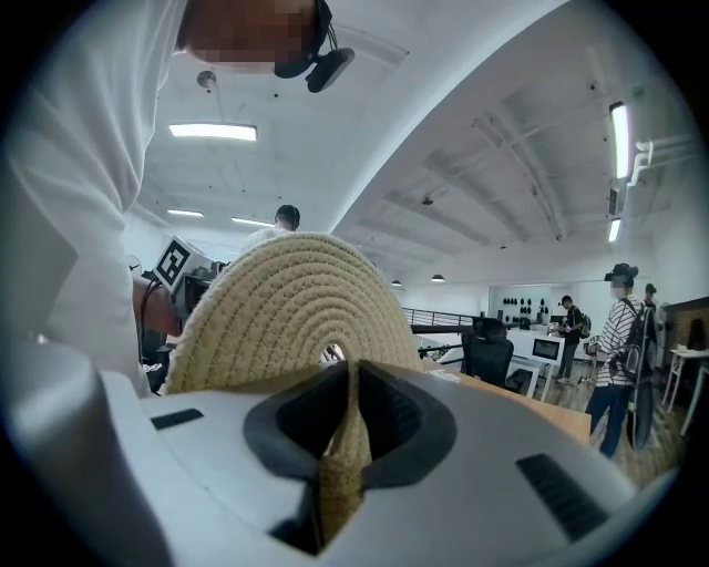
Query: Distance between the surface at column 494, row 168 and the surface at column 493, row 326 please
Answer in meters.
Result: about 2.79 m
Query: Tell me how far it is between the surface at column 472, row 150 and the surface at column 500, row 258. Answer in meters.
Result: about 4.67 m
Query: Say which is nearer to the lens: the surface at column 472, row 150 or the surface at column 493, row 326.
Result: the surface at column 493, row 326
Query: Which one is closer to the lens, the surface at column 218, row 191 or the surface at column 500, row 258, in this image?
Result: the surface at column 218, row 191
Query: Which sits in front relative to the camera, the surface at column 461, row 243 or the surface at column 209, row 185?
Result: the surface at column 209, row 185
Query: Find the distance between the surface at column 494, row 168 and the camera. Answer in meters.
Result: about 2.02 m
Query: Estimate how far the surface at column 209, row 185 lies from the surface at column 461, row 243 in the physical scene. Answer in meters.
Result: about 8.11 m
